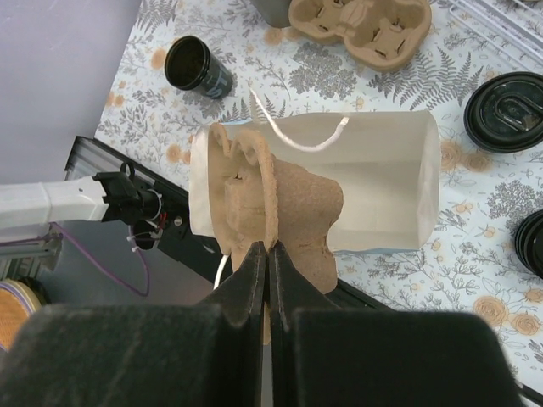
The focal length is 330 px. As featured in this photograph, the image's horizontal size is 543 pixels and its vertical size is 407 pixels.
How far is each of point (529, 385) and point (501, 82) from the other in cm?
37.8

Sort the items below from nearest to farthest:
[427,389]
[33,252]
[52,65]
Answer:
[427,389], [52,65], [33,252]

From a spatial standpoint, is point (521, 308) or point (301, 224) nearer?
point (301, 224)

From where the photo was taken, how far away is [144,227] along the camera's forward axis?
0.69 metres

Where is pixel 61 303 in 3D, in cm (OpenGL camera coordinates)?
(-53.4, -24.6, -83.7)

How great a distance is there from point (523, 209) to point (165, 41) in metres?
0.73

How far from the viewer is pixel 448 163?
474 millimetres

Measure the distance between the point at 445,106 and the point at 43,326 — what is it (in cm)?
54.7

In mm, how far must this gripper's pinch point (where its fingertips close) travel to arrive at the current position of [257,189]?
36

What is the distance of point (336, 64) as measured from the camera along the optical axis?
1.814 feet

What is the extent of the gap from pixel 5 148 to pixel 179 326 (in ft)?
2.92

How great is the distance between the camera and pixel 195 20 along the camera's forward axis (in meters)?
0.69

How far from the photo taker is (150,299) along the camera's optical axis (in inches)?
27.83

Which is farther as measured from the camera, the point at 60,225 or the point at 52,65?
the point at 60,225

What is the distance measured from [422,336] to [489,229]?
1.651ft

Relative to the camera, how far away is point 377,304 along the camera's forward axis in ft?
1.67

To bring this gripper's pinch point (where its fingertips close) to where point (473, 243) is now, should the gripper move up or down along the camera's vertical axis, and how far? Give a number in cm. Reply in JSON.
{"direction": "down", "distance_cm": 3.1}

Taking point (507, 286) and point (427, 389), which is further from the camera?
point (507, 286)

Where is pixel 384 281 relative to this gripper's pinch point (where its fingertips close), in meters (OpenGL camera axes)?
(0.173, -0.093, -0.355)

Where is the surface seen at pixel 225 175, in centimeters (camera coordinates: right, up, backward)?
(-2.9, 1.9, -20.5)

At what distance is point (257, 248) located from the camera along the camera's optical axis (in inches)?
5.22

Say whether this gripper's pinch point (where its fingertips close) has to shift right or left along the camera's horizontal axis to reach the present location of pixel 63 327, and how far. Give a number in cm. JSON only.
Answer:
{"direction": "left", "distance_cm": 1.9}

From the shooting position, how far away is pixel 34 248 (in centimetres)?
83.4

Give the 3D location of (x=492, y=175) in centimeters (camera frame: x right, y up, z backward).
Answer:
(30.1, 4.4, -45.0)

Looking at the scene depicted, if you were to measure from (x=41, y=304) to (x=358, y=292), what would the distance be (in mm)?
752

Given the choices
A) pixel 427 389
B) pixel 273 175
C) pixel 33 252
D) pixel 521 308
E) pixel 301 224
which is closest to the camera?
pixel 427 389

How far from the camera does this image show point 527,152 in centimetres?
43.4
